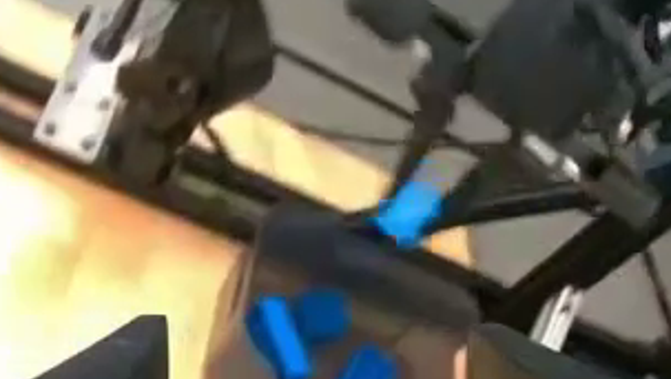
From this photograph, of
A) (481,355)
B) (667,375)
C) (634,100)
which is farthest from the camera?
(667,375)

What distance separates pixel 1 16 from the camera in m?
0.61

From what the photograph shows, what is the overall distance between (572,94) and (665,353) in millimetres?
542

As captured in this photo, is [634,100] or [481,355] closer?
[481,355]

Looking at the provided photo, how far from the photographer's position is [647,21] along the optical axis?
35.5 centimetres

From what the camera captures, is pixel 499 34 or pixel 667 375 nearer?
pixel 499 34

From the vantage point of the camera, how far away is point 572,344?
0.73m

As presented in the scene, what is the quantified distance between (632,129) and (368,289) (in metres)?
0.32

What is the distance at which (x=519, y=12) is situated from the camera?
34.8cm

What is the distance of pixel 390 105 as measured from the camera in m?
2.58

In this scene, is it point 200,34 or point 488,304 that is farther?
point 488,304

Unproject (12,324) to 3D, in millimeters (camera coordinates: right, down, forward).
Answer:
(-210, 87, 441)

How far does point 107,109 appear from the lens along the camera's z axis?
577mm

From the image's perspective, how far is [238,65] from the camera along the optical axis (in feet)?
1.59

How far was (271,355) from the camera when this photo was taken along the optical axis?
1.656ft

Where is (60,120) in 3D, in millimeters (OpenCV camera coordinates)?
(-216, -54, 546)

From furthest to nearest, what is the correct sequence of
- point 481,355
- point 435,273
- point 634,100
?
1. point 435,273
2. point 634,100
3. point 481,355

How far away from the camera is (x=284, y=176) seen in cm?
68.1

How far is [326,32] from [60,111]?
2.17m

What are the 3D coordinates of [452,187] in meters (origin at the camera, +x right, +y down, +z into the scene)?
(0.062, -0.001, 0.398)

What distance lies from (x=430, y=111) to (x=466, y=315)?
12.68 inches

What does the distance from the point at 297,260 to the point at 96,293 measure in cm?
17.9

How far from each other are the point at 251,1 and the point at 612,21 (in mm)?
231
